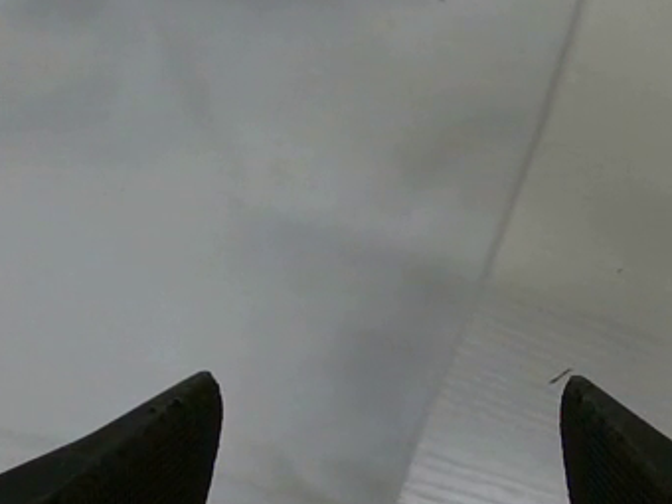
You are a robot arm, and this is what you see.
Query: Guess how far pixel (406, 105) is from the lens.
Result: 203 mm.
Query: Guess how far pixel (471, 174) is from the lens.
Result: 207 mm.
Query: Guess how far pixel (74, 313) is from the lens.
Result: 213 mm.
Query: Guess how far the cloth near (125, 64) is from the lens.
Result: 201 mm.
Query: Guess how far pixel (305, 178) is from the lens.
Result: 207 mm.
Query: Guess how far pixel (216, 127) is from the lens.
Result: 204 mm.
